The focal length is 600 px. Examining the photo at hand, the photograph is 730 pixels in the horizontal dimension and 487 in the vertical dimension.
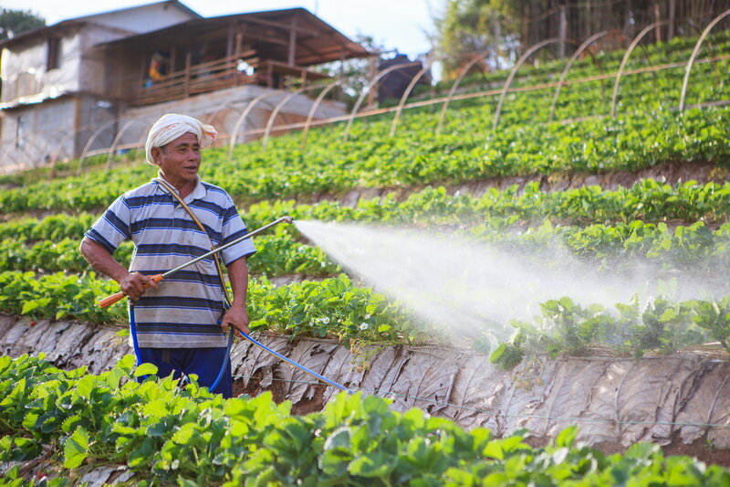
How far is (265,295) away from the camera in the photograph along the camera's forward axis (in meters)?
4.75

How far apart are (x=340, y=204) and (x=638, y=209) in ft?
16.0

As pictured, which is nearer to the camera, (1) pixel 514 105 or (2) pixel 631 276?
(2) pixel 631 276

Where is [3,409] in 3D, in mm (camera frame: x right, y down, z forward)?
(-2022, 928, 3350)

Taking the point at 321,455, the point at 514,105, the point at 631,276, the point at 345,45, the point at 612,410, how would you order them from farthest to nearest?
the point at 345,45, the point at 514,105, the point at 631,276, the point at 612,410, the point at 321,455

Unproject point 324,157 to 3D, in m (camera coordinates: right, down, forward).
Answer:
(-0.83, -1.75, 12.26)

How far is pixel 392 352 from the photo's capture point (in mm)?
4023

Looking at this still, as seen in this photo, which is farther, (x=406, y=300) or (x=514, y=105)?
(x=514, y=105)

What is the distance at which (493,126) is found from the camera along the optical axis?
1240cm

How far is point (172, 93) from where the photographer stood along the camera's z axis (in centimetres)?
2645

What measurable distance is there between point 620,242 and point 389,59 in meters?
23.2

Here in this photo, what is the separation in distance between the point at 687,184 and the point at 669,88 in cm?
912

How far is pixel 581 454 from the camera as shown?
79.0 inches

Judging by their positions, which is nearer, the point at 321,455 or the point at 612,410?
the point at 321,455

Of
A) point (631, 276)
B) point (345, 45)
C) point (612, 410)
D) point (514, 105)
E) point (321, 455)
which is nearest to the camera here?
point (321, 455)

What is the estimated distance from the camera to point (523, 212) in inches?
257

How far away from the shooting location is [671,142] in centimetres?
750

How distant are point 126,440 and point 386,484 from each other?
1.36 meters

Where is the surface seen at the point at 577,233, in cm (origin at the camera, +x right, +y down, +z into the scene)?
(184, -9, 518)

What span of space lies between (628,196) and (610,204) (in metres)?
0.19

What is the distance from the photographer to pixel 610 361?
10.8 feet

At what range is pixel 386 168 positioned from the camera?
9.61 m

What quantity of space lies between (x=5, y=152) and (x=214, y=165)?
2108 centimetres
